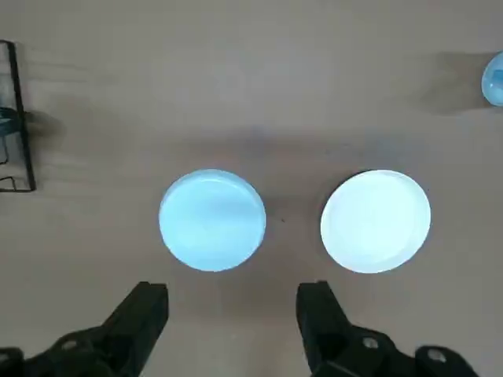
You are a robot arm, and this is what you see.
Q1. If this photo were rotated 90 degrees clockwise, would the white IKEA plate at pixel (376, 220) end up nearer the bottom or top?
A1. bottom

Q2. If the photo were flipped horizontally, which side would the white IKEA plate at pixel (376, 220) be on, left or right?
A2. left

